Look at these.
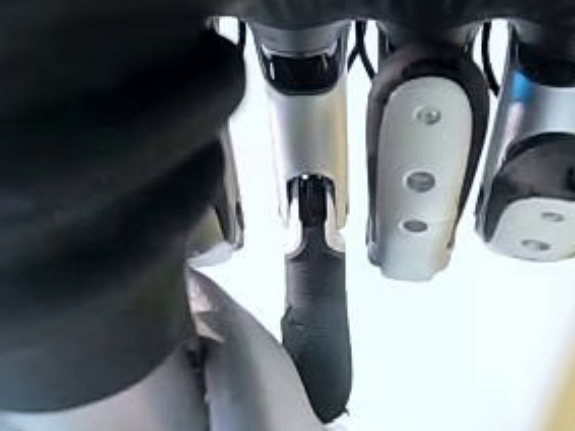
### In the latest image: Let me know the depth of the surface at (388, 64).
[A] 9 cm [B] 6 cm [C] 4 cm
A

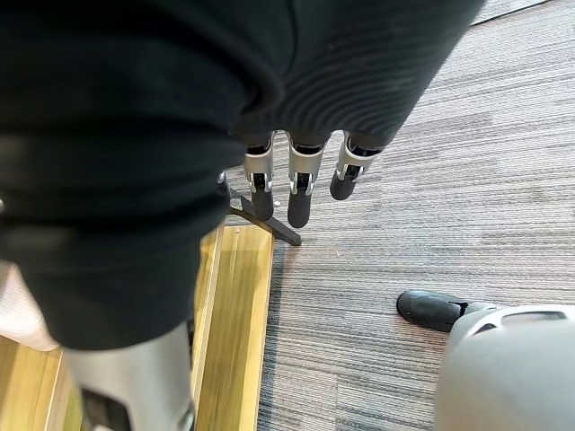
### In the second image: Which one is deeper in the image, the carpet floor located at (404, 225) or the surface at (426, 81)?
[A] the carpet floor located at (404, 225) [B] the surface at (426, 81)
A

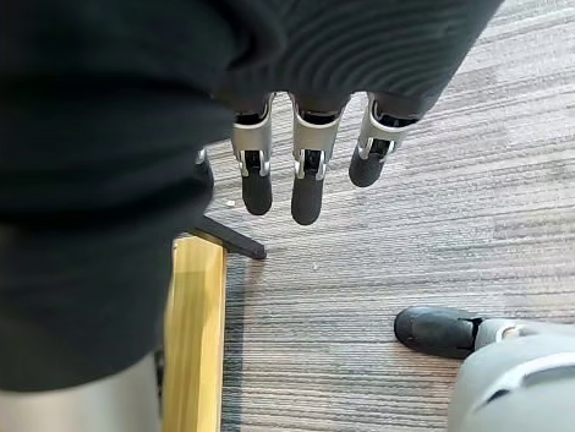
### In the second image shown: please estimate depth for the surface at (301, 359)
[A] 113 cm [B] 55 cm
B

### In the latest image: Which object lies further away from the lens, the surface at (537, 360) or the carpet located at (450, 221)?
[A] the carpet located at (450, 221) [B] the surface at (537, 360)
A

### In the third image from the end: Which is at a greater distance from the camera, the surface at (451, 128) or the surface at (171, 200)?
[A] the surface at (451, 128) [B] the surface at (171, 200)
A

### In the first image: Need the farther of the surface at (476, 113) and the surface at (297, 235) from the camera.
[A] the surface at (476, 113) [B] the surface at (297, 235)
B

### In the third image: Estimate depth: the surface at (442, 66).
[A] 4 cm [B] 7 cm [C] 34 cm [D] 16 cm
B

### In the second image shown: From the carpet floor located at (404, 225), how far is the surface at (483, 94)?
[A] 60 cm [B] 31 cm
B

